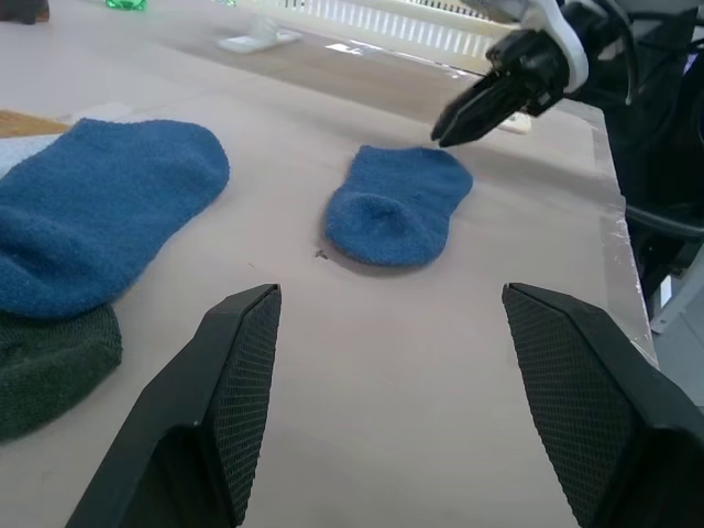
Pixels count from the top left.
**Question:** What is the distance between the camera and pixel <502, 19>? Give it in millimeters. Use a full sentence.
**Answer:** The distance between the lens and pixel <502, 19> is 305 millimeters.

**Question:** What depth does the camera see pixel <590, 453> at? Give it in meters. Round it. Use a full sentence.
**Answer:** The distance between the lens and pixel <590, 453> is 0.07 meters.

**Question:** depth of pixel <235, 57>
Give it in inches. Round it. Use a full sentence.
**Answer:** Pixel <235, 57> sits 20 inches from the camera.

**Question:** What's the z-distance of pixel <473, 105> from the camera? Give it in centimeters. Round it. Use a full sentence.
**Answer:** From the viewpoint of this photo, pixel <473, 105> is 33 centimeters away.

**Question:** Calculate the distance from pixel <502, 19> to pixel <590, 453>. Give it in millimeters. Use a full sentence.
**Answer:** Going straight from pixel <502, 19> to pixel <590, 453> covers 322 millimeters.

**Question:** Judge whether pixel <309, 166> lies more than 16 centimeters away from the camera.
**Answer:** yes

